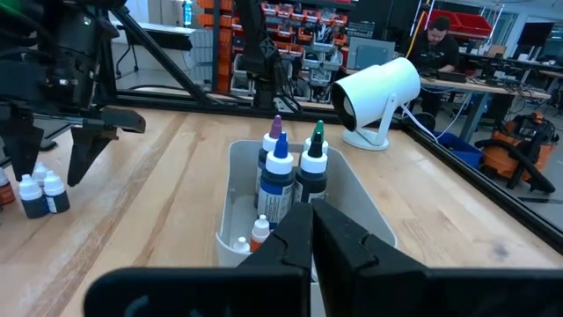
the white cylinder @ column 362, row 91 - width	8.6cm
the white cylinder @ column 362, row 91 maximum length	17.3cm
the bottle @ column 278, row 175 to the tray @ column 348, row 198 dist	8.8cm
the tray @ column 348, row 198 observed depth	32.0cm
farther from lens, the white cylinder @ column 362, row 91 or the bottle @ column 278, row 175	the white cylinder
